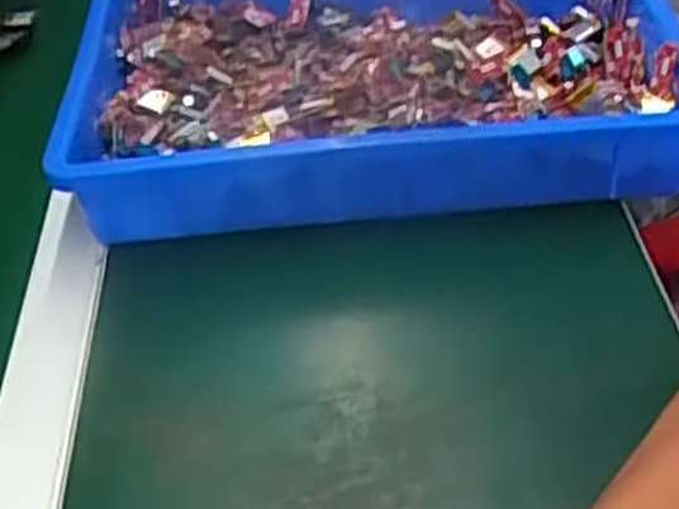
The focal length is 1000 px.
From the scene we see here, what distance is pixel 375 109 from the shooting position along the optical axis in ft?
1.959

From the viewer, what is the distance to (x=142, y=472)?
0.456 metres

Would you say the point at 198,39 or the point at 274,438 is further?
the point at 198,39

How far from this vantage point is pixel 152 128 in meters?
0.617

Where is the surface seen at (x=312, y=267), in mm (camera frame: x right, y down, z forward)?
(-15, 7, 560)

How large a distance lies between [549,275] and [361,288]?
102mm

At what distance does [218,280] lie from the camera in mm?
550

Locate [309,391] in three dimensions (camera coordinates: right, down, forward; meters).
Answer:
(-0.014, 0.066, 0.487)

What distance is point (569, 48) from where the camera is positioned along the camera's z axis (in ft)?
2.134

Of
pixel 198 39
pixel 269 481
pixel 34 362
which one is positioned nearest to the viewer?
pixel 269 481

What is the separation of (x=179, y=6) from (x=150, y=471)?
1.194ft

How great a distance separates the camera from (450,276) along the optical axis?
21.81 inches

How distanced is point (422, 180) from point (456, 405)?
0.135 metres

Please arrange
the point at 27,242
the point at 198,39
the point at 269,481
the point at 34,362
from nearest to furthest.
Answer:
the point at 269,481 < the point at 34,362 < the point at 198,39 < the point at 27,242

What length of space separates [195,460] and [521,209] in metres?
0.236

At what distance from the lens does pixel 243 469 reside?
1.495ft

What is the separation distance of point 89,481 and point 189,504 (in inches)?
1.80

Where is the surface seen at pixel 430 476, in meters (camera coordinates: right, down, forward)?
(0.040, 0.098, 0.444)

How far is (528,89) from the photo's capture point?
1.910 feet

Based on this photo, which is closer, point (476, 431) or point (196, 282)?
point (476, 431)

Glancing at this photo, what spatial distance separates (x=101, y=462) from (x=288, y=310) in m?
0.127

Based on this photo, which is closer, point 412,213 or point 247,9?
point 412,213

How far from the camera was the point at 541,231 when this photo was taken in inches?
22.48
